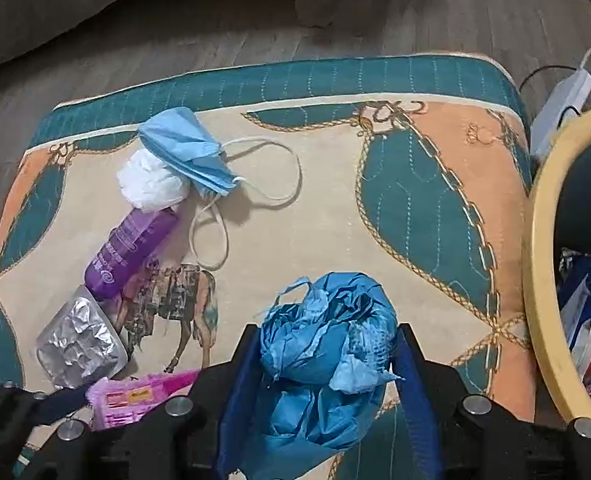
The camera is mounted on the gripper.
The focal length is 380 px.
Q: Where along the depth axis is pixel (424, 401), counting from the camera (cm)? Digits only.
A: 7.9
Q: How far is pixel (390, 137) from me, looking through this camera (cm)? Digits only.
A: 24.3
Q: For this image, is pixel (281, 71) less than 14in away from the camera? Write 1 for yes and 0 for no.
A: 1
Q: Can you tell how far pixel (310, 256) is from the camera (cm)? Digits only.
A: 23.5
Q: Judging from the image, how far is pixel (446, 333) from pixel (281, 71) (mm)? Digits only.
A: 230
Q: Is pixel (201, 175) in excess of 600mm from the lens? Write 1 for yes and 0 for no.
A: 0
